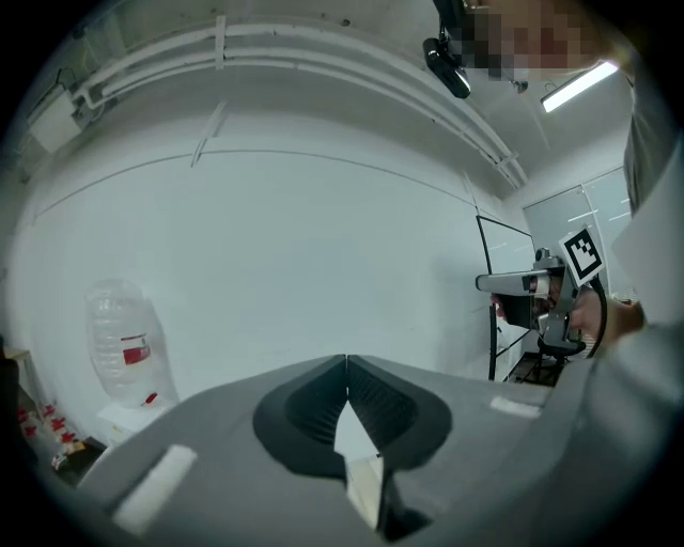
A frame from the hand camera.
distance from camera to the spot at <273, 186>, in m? 0.713 metres
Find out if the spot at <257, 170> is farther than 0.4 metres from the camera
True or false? true
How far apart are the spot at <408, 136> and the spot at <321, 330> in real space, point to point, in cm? 186.2 centimetres
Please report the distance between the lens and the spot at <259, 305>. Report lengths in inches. 24.3 inches
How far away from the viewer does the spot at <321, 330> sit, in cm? 68.5 centimetres
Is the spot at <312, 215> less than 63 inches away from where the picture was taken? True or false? true
